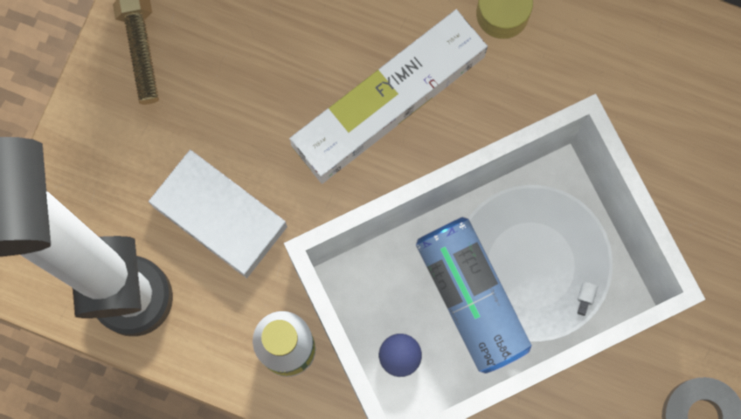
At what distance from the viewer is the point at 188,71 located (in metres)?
1.360

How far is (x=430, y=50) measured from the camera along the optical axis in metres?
1.323

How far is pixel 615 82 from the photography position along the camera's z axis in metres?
1.358

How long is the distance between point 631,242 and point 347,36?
1.097 feet

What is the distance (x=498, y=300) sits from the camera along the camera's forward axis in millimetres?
1243

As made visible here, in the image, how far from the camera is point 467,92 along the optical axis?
1356mm

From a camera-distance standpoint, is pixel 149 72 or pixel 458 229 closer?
pixel 458 229

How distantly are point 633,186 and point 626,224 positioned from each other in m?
0.072

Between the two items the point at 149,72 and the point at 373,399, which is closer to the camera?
the point at 373,399

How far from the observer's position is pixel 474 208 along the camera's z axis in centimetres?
133.3

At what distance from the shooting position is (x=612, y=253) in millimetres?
1325

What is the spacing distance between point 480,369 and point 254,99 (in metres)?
0.339

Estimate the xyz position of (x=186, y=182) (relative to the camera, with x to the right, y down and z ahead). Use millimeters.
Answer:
(-170, -25, 1308)

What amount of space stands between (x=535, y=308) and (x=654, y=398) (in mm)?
137

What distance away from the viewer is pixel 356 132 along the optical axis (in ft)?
4.294

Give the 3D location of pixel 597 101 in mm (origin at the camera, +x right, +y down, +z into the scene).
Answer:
(197, -94, 1231)
